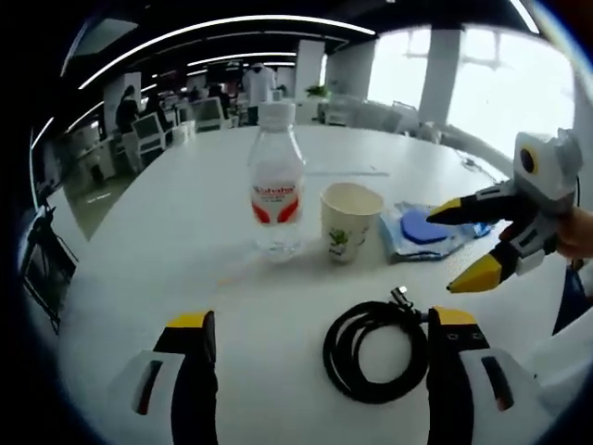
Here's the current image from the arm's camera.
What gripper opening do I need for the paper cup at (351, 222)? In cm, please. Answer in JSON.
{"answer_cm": 5.7}
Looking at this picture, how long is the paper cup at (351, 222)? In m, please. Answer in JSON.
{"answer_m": 0.089}
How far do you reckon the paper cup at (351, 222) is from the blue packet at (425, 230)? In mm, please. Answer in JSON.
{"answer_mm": 179}
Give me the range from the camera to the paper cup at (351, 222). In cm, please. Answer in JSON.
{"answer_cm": 19.6}
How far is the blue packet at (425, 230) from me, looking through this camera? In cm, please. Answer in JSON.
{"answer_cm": 29.5}
